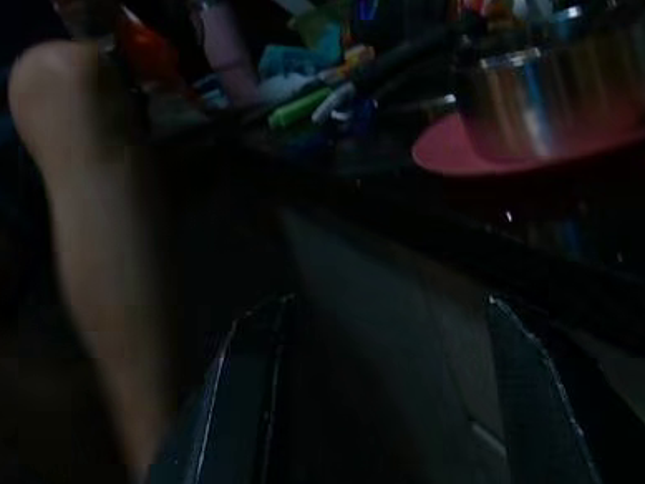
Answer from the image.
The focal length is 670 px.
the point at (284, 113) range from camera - 899 mm
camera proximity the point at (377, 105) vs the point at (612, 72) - the point at (612, 72)
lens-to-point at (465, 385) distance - 591 mm
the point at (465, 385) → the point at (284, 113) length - 465 mm
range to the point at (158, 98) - 1169 mm
